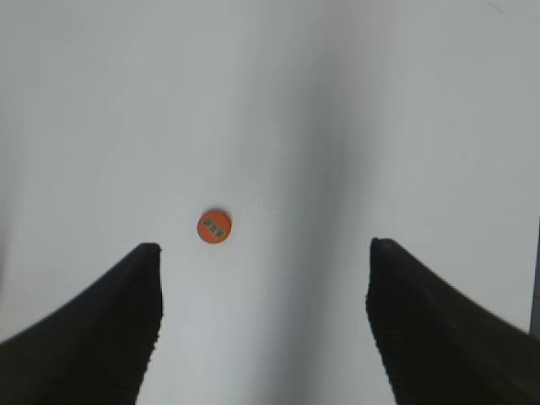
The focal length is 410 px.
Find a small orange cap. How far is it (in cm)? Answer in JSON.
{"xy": [214, 225], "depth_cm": 35.5}
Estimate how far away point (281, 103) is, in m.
0.371
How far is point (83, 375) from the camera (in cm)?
7.1
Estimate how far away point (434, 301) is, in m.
0.086
